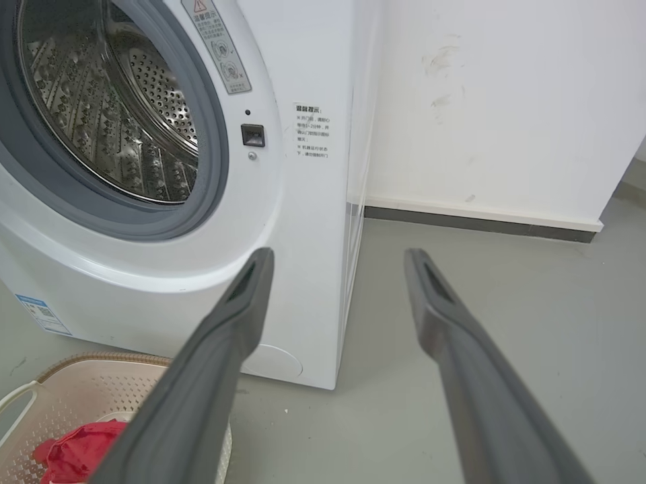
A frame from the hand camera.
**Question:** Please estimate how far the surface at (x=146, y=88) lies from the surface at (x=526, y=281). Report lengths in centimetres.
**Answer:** 103.1 cm.

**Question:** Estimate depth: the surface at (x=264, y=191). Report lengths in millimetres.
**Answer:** 370 mm.

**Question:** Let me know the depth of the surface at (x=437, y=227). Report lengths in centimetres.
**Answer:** 101.7 cm.

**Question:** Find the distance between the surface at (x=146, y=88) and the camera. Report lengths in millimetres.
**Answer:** 751 mm.

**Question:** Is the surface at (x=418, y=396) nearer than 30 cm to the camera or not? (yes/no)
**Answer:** No.

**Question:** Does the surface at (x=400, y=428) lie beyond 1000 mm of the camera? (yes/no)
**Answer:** No.

